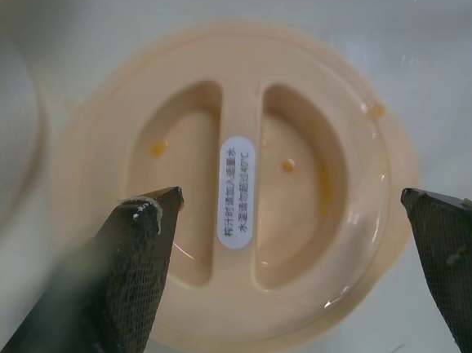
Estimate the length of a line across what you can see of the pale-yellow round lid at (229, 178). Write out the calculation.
Real size: about 12.0 cm
Opposite edges: (124, 66), (350, 306)
Apparent size = sqrt((350 - 124)^2 + (306 - 66)^2) = 330 px
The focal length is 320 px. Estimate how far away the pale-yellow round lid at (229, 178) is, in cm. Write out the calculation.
Depth = focal length * real size / apparent size = 320 * 12.0 / 330 = 11.6 cm
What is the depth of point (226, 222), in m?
0.109
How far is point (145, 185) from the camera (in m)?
0.118
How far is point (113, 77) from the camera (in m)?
0.120
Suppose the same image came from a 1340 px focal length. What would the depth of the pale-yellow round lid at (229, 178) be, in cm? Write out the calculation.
Depth = focal length * real size / apparent size = 1340 * 12.0 / 330 = 48.7 cm
